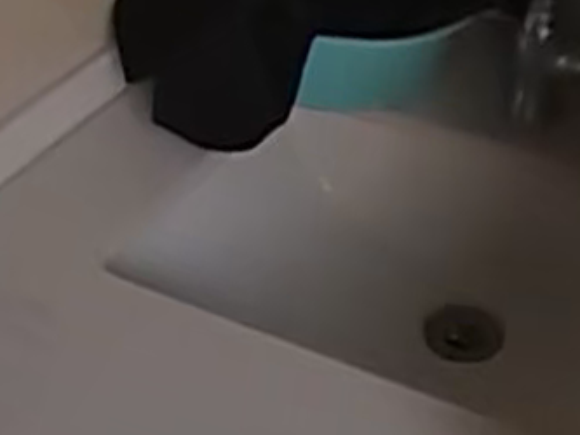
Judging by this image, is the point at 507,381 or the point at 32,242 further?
the point at 507,381

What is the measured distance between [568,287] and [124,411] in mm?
406

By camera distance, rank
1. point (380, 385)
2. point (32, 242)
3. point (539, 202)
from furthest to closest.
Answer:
point (539, 202) > point (32, 242) > point (380, 385)

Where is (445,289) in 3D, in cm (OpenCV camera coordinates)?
(13.1, 6.1, 111.4)

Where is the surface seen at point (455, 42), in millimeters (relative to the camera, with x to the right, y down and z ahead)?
(134, -142, 1063)

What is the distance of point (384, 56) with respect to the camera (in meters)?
1.012

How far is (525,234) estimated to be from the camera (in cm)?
110.0

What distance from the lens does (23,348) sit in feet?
3.016

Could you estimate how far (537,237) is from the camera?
110.1cm

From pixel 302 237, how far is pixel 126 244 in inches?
6.78

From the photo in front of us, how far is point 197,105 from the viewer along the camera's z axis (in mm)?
1019

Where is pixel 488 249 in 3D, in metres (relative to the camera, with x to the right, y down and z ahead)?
(0.167, 0.027, 1.106)

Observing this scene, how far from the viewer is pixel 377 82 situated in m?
1.045

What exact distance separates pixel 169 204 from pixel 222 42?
0.439 ft

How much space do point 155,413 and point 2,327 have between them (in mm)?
129

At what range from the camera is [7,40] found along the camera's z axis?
922 millimetres

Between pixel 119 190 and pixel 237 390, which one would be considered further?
pixel 119 190

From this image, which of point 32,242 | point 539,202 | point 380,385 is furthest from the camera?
point 539,202

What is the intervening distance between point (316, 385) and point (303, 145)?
0.269 m

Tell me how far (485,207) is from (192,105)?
26.3 cm

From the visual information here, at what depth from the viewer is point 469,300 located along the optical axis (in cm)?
111.1

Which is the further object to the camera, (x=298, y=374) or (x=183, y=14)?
(x=183, y=14)

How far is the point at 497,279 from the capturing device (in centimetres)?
110.7
